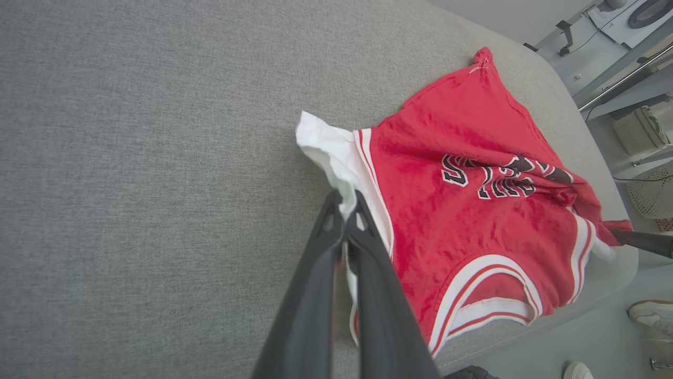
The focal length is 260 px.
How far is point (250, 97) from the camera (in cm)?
19.6
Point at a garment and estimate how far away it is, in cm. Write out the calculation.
Position in the image: (487, 215)
Edge pixels: (405, 103), (539, 314)
Apparent span = sqrt((539 - 405)^2 + (314 - 103)^2) = 250 px
Physical span: about 25.0 cm
Depth = focal length * physical span / apparent span = 260 * 25.0 / 250 = 26.0 cm
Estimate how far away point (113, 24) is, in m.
0.175
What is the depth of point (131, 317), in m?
0.134
